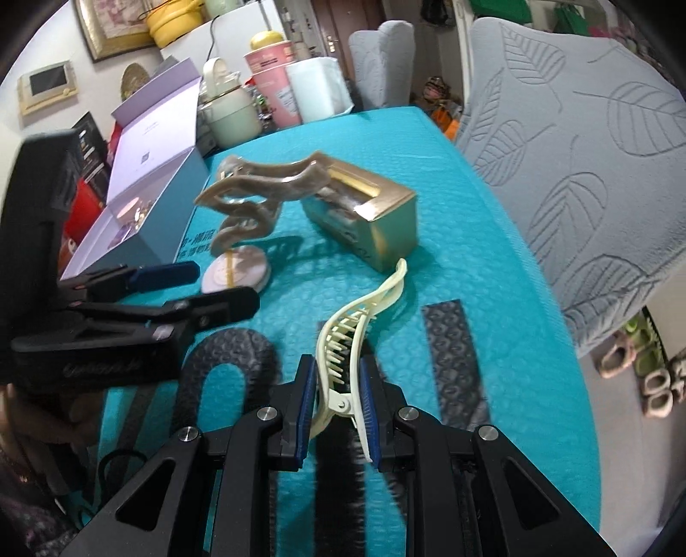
What's the distance between the surface at x=526, y=324 and the surface at x=335, y=128?
About 34.7cm
Tell me how far it is between the surface at x=262, y=437 and the surface at x=553, y=188.
About 29.0cm
How far is the surface at x=553, y=188 from where the picture was taken?
About 17.5cm
What distance separates the surface at x=220, y=155 from the surface at x=431, y=125?
About 34.2cm
